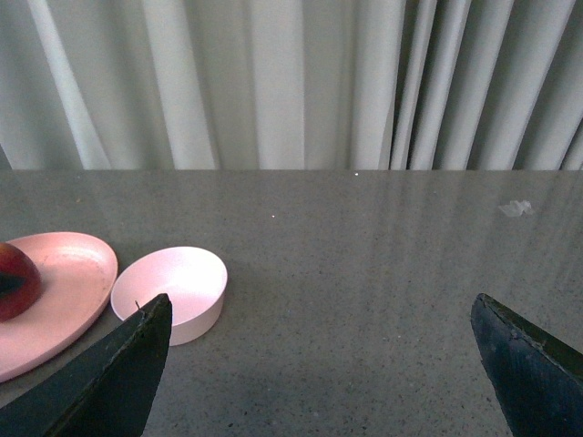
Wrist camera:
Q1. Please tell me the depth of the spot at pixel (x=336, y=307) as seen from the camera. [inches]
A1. It's 16 in away.

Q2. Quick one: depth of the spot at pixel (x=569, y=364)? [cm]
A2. It's about 7 cm away.

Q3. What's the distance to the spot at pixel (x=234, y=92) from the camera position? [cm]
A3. Maybe 66 cm.

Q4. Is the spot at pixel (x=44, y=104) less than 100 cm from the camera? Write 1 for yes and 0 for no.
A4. 1

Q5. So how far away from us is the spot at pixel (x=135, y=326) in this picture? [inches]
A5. Maybe 3 in.

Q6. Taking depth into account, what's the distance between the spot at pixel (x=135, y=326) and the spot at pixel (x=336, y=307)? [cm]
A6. About 35 cm, straight-line.

